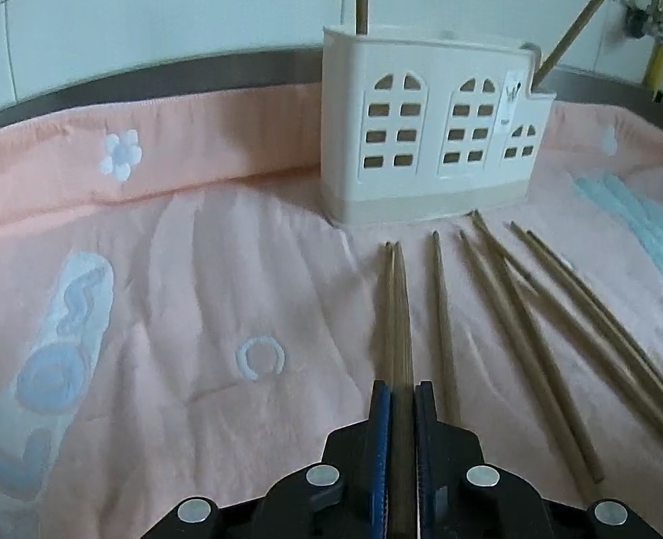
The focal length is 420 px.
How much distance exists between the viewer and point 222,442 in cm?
17.7

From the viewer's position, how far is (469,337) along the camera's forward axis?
22.6 centimetres

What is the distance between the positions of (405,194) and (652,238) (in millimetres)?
255

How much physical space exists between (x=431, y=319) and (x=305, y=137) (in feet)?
0.687

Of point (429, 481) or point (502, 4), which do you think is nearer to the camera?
point (429, 481)

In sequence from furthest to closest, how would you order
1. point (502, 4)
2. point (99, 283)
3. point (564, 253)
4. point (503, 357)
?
point (502, 4) → point (564, 253) → point (99, 283) → point (503, 357)

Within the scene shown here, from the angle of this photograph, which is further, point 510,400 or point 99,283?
point 99,283

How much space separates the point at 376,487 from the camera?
0.072 m

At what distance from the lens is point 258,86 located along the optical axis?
0.339 metres

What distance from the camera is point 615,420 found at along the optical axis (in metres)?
0.174

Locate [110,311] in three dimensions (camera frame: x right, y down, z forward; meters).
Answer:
(-0.146, 0.025, 0.244)

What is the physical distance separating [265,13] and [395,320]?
0.293 m

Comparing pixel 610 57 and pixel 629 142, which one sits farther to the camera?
pixel 629 142

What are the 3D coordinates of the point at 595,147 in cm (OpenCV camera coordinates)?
(32.7, -16.2, 43.5)

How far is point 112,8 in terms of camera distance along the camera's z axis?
28.0 centimetres

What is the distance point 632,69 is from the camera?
16.35 inches

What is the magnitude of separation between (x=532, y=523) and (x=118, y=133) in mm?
385

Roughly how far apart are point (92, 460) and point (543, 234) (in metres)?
0.353

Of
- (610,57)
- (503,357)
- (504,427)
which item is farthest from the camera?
(610,57)

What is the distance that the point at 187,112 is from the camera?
0.327m

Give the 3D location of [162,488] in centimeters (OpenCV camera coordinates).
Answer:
(-8.0, 9.5, 15.7)

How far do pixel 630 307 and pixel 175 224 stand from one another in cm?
35.2

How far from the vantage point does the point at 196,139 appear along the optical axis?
1.111ft
